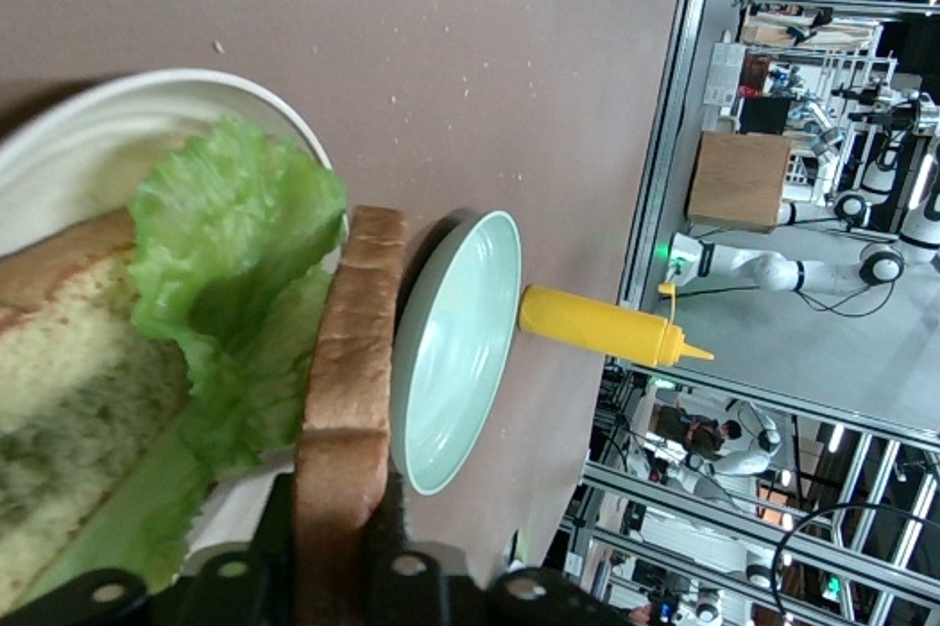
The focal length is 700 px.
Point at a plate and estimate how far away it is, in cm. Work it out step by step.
Pixel: (455, 328)
Endpoints: (413, 485), (487, 214)
Size in pixels = sqrt((487 - 413)^2 + (485 - 214)^2) = 281 px
True size: about 19.3 cm
Depth = focal length * true size / size in pixels = 700 * 19.3 / 281 = 48.1 cm
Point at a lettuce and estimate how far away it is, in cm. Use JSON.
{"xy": [237, 215], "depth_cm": 22.2}
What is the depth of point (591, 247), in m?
1.037
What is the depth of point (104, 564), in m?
0.199
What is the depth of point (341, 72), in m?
0.309
